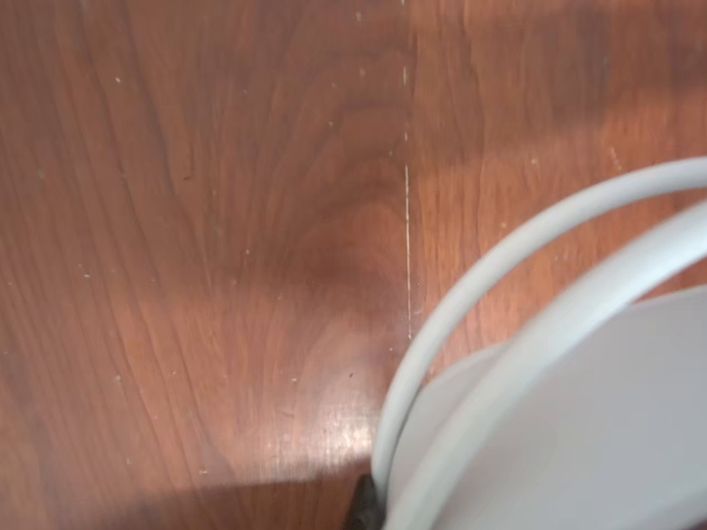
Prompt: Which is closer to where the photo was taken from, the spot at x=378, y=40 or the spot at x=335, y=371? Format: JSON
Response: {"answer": "spot at x=378, y=40"}

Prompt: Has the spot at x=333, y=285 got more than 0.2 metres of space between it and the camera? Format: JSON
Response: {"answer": false}

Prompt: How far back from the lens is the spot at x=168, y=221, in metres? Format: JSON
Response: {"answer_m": 0.123}

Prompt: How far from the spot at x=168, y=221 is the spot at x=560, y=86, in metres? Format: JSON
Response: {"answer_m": 0.124}

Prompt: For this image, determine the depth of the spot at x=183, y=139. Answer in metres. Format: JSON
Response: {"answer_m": 0.117}

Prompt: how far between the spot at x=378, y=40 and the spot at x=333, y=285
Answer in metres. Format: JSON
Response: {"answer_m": 0.069}

